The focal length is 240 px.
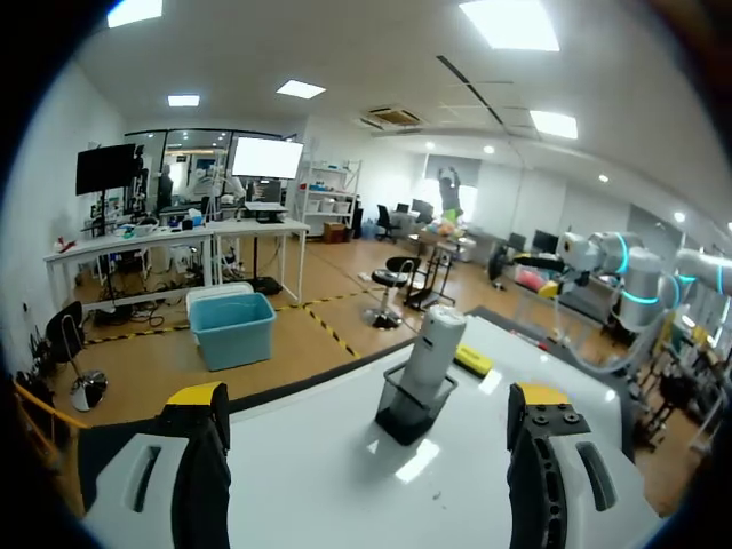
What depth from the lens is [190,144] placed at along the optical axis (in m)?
3.48

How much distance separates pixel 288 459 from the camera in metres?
0.23

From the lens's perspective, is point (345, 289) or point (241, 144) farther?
point (345, 289)

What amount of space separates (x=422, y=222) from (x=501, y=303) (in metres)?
2.73

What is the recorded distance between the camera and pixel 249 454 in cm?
22.3

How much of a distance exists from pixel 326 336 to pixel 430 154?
509.6 centimetres

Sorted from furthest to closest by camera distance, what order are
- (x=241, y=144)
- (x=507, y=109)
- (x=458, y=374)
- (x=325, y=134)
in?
(x=325, y=134), (x=507, y=109), (x=241, y=144), (x=458, y=374)

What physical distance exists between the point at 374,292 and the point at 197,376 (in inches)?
81.58

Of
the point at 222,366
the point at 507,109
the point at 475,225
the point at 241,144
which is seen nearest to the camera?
the point at 222,366

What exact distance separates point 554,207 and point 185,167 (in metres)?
7.57

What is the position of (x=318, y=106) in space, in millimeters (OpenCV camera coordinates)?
(-950, -3143, 3411)

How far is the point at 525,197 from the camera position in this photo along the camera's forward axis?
3.86 m

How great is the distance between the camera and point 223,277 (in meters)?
2.35

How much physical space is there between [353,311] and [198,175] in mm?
2312

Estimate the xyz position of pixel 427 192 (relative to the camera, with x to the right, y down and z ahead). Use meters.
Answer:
(1.308, -2.135, 5.350)

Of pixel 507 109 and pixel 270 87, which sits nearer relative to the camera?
pixel 507 109

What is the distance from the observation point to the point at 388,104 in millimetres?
3041

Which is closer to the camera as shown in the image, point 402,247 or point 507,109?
point 507,109

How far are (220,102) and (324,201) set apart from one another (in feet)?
9.86

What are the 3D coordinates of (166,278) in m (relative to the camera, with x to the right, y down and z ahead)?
(-2.386, -0.052, 2.065)

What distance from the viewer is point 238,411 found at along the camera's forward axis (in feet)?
0.93

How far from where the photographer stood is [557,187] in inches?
131.83

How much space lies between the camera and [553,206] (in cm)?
351.2
